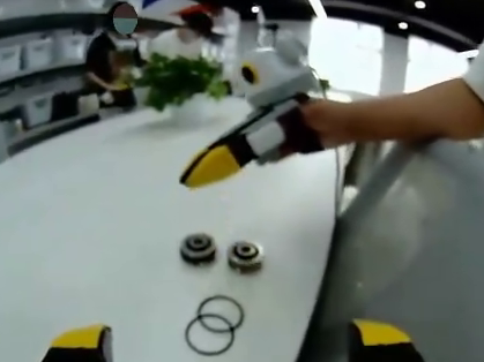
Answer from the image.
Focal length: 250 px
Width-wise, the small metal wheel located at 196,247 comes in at 41 millimeters.
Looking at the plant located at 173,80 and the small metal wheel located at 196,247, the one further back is the plant.
